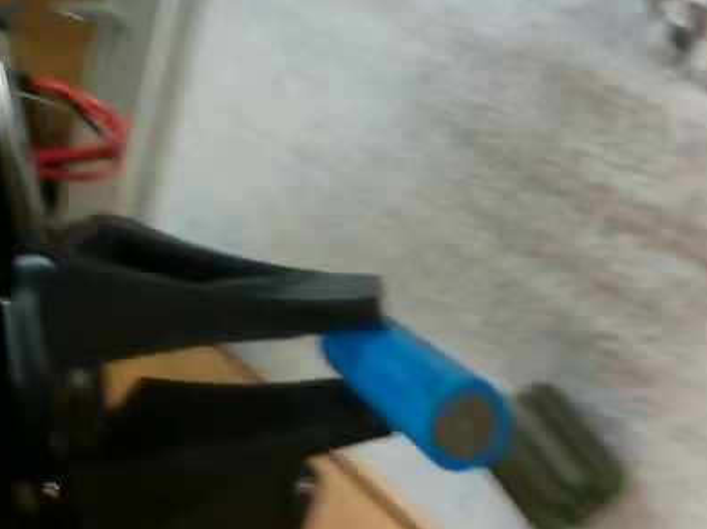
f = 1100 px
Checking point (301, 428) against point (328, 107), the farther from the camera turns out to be point (328, 107).
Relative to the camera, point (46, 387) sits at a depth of 23 cm.
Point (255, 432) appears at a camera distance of 24 cm.
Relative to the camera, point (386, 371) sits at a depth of 22 cm.
